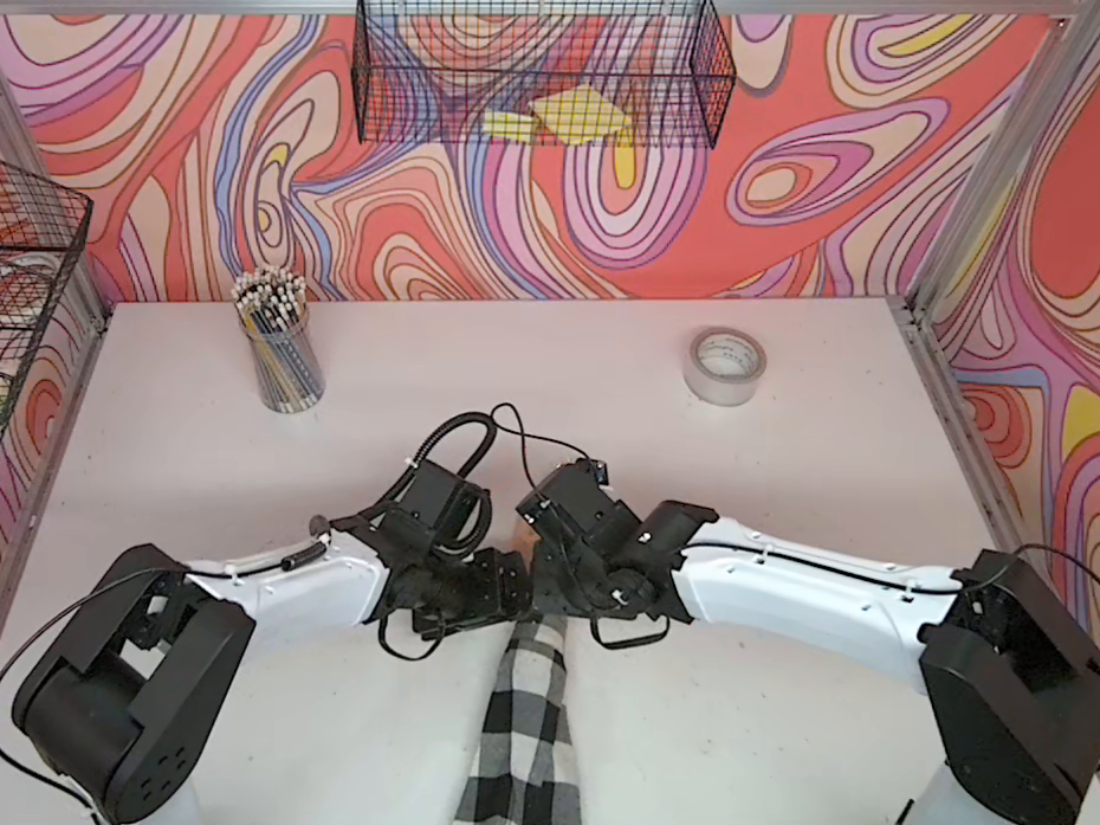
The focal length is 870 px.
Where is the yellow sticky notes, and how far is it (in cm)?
(578, 114), 92.6 cm
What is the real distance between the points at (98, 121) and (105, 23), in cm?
13.2
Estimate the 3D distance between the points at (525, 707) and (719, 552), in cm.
31.7
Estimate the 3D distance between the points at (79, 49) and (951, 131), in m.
1.043
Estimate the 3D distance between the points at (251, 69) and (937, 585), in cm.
87.0
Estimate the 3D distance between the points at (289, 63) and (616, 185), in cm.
43.5
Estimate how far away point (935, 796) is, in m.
0.561
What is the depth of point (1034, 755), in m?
0.449
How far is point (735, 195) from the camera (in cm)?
114.6
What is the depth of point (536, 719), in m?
0.818
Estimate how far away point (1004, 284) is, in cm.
109.7
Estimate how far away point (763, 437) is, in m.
1.108
